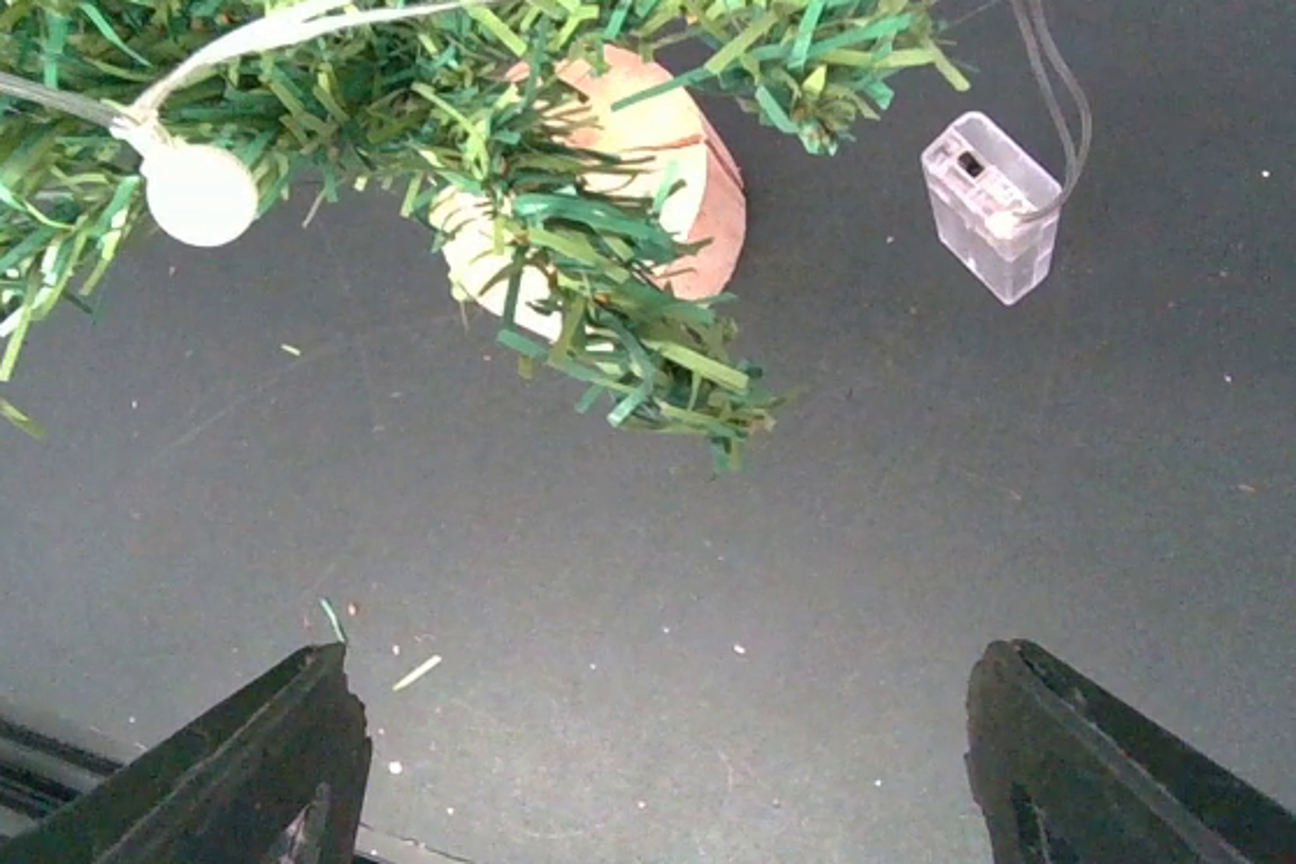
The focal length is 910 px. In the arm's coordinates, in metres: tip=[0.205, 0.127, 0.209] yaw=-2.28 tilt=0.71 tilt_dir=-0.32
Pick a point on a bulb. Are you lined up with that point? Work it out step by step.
Bulb: at (198, 191)
Spot straight below the gripper: (866, 596)
Gap right in the picture ≈ -0.074 m
Gap up in the picture ≈ 0.067 m
Picture right, in the arm's axes = (cos(yaw), sin(yaw)) = (cos(-2.28), sin(-2.28)) = (-0.651, -0.759)
Picture up, in the arm's axes = (-sin(yaw), cos(yaw)) = (0.759, -0.651)
Move = gap right · picture right + gap up · picture up = -0.074 · (-0.651, -0.759) + 0.067 · (0.759, -0.651) = (0.099, 0.013) m
Goal = tip + move = (0.205, 0.127) + (0.099, 0.013) = (0.304, 0.140) m
Distance to move = √(0.099² + 0.013²) = 0.100 m
Lined up (within 0.02 m)? 0.100 ≥ 0.02, so no
